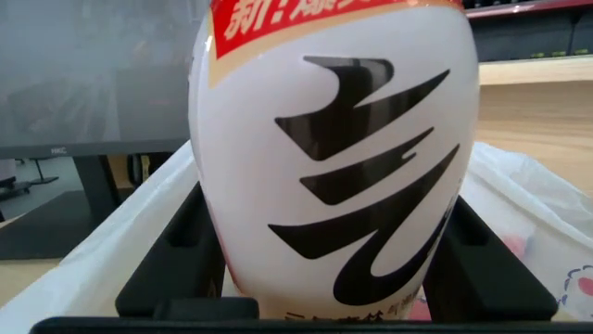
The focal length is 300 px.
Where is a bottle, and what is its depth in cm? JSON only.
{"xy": [336, 86], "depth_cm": 5.4}
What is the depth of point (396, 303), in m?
0.08
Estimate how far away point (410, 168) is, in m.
0.06
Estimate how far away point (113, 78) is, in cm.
35.7
